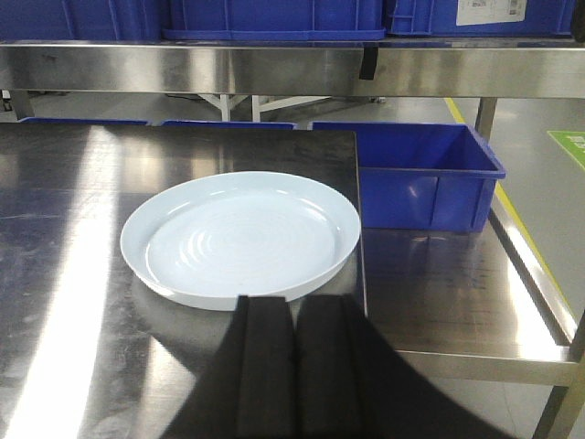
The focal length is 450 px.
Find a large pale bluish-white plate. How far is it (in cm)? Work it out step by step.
Pixel: (218, 238)
Edges: (124, 258), (360, 220)
Size in pixels = √((360 - 124)² + (258 - 220)²) = 239 px
Actual size ≈ 17.7 cm
Depth = focal length · actual size / size in pixels = 450 · 17.7 / 239 = 33.3 cm
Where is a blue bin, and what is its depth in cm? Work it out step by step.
Pixel: (430, 176)
Edges: (406, 227), (409, 123)
Size in pixels = √((409 - 406)² + (227 - 123)²) = 104 px
Actual size ≈ 25.9 cm
Depth = focal length · actual size / size in pixels = 450 · 25.9 / 104 = 112.1 cm
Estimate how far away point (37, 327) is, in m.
0.285
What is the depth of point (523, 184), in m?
2.037
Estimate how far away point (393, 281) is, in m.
0.944
